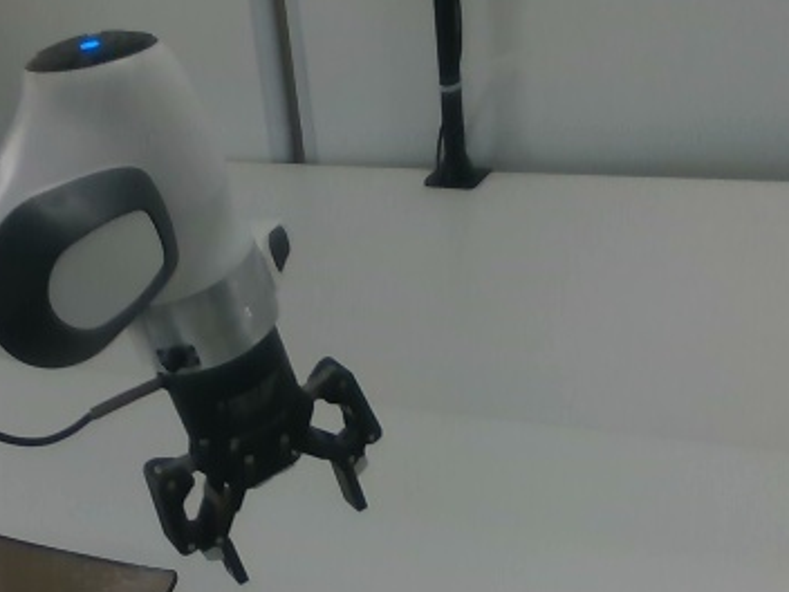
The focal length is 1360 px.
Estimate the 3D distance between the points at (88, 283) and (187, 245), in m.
0.078
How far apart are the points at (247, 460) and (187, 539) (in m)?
0.062
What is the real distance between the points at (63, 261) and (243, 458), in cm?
21.2
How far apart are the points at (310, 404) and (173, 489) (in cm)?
10.0
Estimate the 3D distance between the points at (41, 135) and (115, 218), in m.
0.055
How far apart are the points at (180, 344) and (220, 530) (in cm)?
14.4
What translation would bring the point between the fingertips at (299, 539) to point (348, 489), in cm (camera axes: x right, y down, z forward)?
3.2, -3.2, -0.3
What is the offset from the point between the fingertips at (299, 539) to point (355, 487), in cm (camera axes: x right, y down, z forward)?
3.6, -3.4, -1.1
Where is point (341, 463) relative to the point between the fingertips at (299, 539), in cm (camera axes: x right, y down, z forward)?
2.7, -5.0, -2.6
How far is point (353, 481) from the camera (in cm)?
87.8
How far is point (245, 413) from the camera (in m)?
0.788
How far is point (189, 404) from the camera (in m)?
0.790
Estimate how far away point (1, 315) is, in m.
0.651
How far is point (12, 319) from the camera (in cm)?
65.3
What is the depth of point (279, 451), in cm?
84.1
